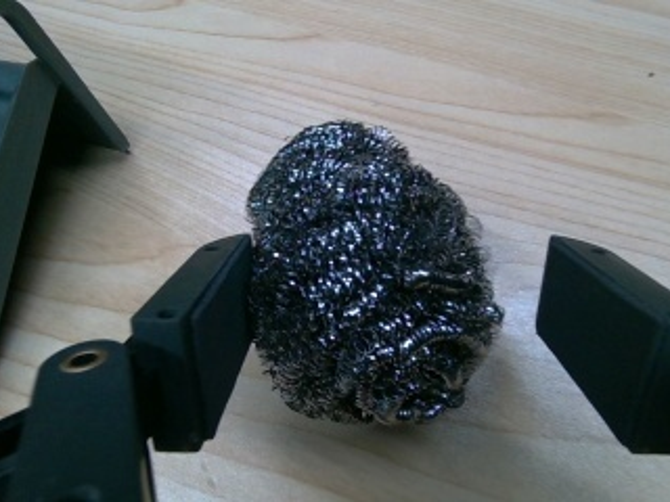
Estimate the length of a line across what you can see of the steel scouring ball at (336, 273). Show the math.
Actual size ≈ 4.2 cm
Edge pixels: (253, 275), (481, 270)
Size in pixels = √((481 − 253)² + (275 − 270)²) = 228 px
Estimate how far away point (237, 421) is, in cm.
11.6
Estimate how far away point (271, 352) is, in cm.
8.3
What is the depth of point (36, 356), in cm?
12.7
